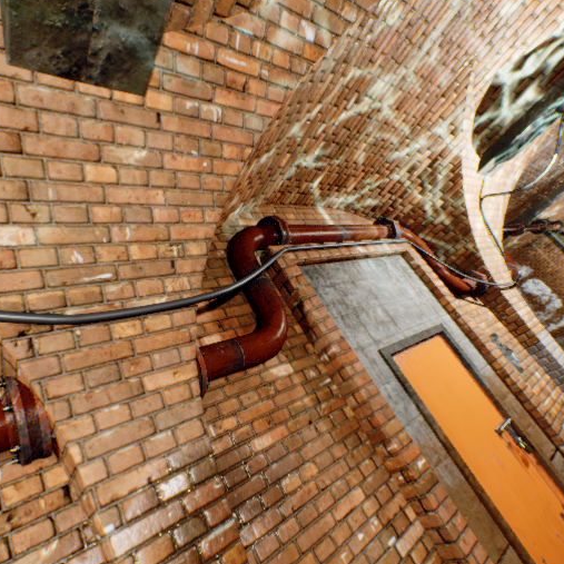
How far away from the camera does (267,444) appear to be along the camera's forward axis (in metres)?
2.10

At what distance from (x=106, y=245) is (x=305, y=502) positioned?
1.78 meters

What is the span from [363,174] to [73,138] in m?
3.37

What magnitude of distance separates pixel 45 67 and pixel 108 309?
103cm

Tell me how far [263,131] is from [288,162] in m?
1.14

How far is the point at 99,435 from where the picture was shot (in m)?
1.40

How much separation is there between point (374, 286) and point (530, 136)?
9.53ft

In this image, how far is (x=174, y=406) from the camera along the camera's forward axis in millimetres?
1646

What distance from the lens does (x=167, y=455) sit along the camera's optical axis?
4.97 ft

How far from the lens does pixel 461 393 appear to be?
3441mm

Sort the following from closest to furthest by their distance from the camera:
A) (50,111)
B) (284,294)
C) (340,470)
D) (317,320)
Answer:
(50,111), (340,470), (317,320), (284,294)

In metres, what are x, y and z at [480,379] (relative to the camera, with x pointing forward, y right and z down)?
(3.69, 1.96, 1.00)

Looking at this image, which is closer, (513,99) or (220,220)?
(220,220)

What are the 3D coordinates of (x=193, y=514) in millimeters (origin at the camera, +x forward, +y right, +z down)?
(1449, -387, 1008)

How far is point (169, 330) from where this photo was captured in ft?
5.85

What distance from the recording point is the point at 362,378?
8.77 feet

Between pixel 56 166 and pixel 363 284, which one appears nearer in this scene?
pixel 56 166

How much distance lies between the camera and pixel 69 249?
60.3 inches

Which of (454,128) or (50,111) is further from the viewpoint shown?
(454,128)

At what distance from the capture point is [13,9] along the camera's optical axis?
4.09 feet

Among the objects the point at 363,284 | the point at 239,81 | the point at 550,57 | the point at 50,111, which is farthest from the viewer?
the point at 550,57

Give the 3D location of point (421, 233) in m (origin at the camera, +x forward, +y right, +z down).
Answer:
(5.15, 1.89, -0.65)

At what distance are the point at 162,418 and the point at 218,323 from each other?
972 millimetres
